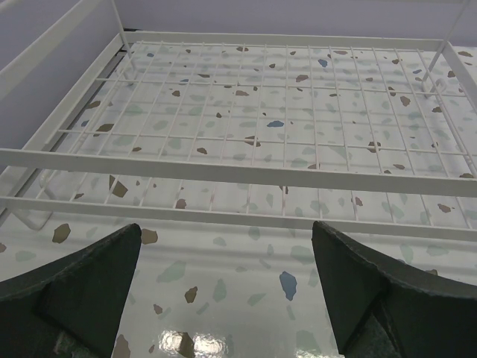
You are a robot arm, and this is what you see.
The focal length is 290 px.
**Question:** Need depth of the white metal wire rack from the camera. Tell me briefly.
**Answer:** 322 millimeters, roughly.

